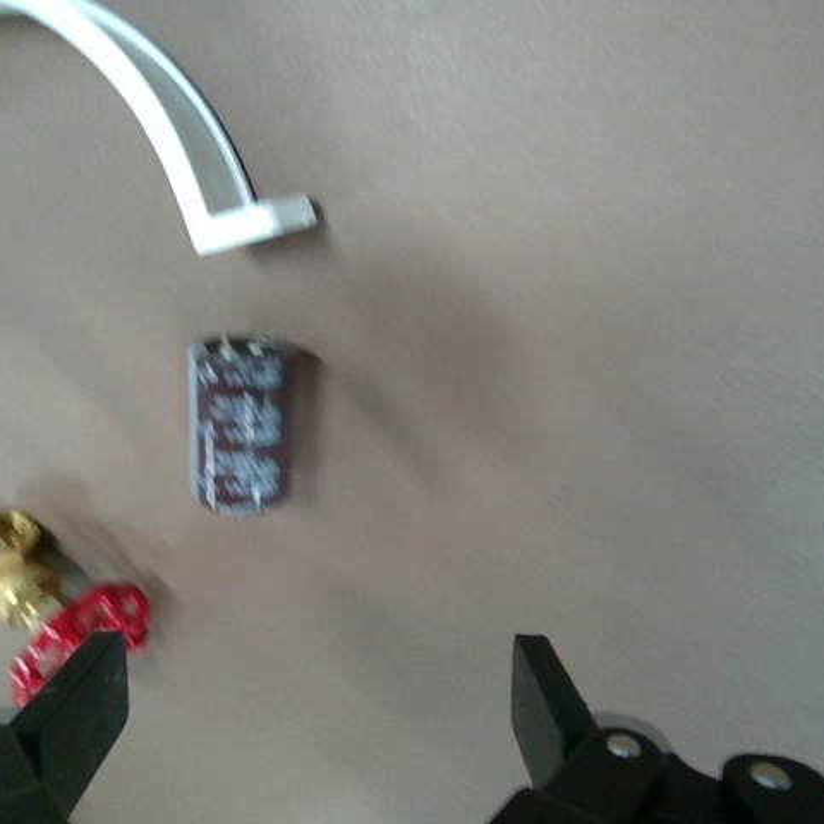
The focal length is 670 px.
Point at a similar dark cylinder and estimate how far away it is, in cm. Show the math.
Location: (246, 428)
Edge pixels: (241, 337), (241, 514)
Apparent span = 514 - 337 = 177 px
Actual span ≈ 5.1 cm
Depth = focal length × actual span / apparent span = 670 × 5.1 / 177 = 19.3 cm
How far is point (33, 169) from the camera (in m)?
0.204
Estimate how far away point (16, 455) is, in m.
0.244
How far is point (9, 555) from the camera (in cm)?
23.6
